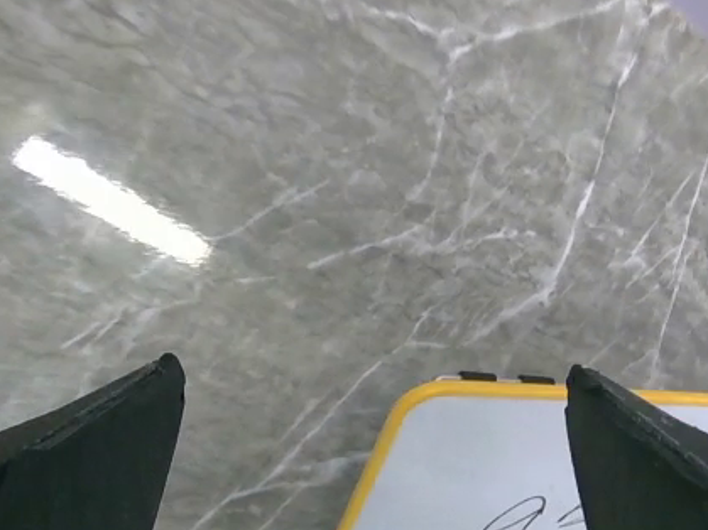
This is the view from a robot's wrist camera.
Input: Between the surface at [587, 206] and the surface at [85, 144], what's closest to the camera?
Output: Closer: the surface at [85, 144]
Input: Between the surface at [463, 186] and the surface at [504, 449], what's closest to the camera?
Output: Closer: the surface at [504, 449]
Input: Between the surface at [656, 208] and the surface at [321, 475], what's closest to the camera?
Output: Closer: the surface at [321, 475]
